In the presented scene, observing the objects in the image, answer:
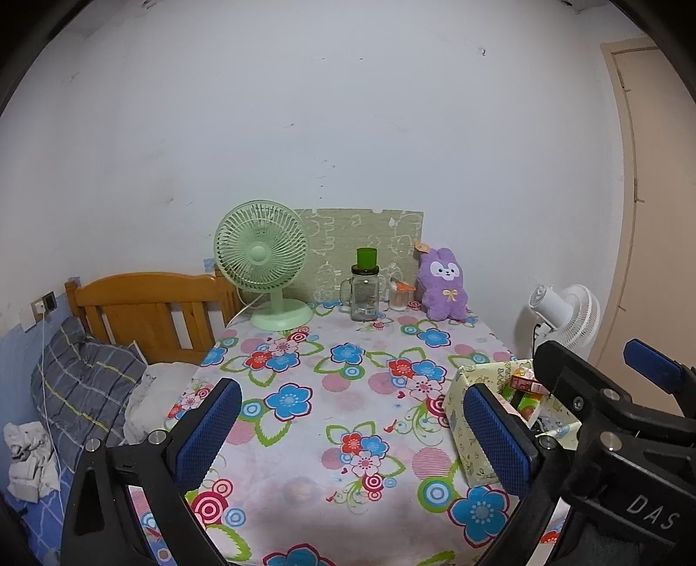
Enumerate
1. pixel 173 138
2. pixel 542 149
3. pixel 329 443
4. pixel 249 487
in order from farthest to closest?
pixel 542 149, pixel 173 138, pixel 329 443, pixel 249 487

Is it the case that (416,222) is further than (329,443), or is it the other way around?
(416,222)

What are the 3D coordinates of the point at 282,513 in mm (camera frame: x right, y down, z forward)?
(-81, 250, 241)

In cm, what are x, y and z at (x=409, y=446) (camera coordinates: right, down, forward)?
(8.6, 20.6, 34.6)

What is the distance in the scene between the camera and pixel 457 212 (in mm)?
753

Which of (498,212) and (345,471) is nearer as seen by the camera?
(345,471)

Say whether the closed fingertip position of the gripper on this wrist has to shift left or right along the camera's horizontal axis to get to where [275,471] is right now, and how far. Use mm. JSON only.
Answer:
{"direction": "left", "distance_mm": 102}

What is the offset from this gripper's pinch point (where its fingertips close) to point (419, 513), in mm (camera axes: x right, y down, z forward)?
(83, 215, 110)

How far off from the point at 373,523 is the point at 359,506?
30 millimetres

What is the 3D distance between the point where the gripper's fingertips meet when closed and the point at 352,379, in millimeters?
377

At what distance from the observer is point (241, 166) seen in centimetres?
66.4

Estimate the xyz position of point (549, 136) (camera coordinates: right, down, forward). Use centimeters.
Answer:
(72.7, -61.7, 63.1)

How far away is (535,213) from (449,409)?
0.798 meters

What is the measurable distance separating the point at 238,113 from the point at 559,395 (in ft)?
2.930

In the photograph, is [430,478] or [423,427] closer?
[430,478]

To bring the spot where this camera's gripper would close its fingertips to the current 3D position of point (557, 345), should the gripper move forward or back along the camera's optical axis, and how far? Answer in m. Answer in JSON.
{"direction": "back", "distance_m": 0.043}

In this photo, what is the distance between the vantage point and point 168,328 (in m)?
0.816

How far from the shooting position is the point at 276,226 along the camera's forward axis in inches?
20.84

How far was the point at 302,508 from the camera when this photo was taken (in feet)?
0.823

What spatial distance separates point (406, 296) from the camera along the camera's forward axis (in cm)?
76.5

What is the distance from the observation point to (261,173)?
67.9 centimetres

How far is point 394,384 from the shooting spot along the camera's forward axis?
0.479m

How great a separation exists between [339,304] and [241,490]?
0.611m

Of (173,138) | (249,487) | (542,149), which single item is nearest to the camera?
(249,487)

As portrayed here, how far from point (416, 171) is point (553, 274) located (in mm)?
683

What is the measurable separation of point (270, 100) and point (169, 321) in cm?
81.4

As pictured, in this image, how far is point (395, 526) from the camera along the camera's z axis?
0.228 m
